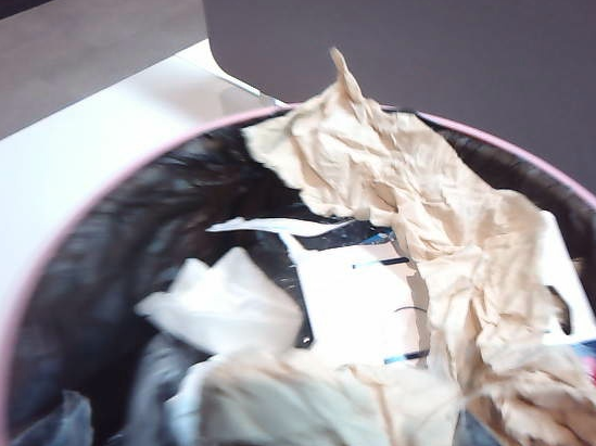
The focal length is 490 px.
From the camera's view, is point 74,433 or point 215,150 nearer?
point 74,433

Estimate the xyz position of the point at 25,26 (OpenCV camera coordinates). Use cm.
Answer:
(-133.8, -96.7, 248.1)

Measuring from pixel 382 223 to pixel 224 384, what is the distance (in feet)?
0.311

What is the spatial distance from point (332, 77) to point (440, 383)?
0.484 metres

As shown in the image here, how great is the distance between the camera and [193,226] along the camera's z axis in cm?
24.1

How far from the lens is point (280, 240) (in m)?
0.215

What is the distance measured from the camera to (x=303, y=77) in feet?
2.030

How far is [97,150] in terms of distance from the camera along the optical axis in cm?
65.6

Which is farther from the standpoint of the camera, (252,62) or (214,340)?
(252,62)

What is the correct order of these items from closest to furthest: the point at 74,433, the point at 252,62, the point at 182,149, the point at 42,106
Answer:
1. the point at 74,433
2. the point at 182,149
3. the point at 252,62
4. the point at 42,106

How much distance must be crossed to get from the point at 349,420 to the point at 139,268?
0.412 feet

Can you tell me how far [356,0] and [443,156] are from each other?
353mm

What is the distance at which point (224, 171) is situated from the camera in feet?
0.800

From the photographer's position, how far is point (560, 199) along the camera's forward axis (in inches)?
8.54

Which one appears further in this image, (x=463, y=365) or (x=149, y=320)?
(x=149, y=320)

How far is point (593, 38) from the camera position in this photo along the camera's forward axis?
0.375 meters

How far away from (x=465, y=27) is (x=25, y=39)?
251.6 cm

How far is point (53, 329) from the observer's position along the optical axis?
185 millimetres

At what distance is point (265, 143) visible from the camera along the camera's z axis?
0.229 metres

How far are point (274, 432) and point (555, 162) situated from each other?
0.422 metres

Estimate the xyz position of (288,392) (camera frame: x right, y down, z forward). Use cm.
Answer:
(-0.3, 4.8, 14.0)

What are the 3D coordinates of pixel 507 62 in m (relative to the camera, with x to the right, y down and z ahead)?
(0.185, -0.142, 0.432)

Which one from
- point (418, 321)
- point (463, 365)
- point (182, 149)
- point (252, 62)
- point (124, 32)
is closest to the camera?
point (463, 365)
